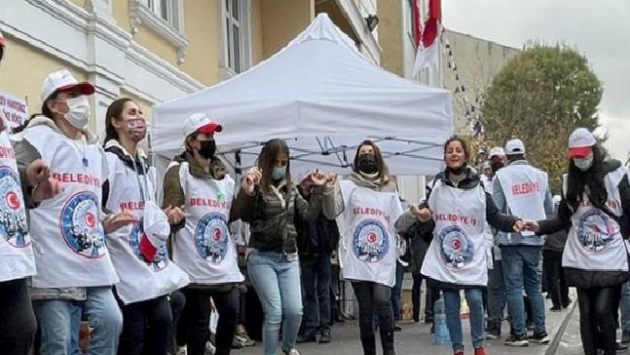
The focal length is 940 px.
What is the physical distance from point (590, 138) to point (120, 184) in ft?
11.5

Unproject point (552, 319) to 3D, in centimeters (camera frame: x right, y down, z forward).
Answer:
(327, 195, 1272)

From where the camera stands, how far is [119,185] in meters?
5.65

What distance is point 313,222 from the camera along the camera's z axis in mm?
8752

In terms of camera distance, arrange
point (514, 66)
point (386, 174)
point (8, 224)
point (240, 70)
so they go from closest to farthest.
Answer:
1. point (8, 224)
2. point (386, 174)
3. point (240, 70)
4. point (514, 66)

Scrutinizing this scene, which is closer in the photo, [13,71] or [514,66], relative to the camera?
[13,71]

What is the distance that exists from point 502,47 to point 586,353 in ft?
233

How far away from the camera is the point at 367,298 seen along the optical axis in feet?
25.9

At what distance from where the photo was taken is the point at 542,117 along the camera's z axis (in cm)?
4954

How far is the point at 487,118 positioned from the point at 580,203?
42.8 meters

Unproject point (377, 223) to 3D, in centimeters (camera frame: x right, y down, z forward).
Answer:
(53, 40, 805)

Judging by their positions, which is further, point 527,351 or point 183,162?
point 527,351

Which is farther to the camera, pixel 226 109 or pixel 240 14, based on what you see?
pixel 240 14

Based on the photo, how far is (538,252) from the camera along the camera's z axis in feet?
32.0

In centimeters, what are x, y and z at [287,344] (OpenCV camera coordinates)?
(-22, 134, 758)

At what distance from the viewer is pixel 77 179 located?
202 inches

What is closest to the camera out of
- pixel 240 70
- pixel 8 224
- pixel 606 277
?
pixel 8 224

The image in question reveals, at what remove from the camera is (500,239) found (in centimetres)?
980

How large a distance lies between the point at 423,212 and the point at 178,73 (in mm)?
4882

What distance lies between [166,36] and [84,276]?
6.79m

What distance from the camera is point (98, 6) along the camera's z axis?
30.8 feet

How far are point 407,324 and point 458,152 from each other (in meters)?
5.11

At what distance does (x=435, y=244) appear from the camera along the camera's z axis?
313 inches
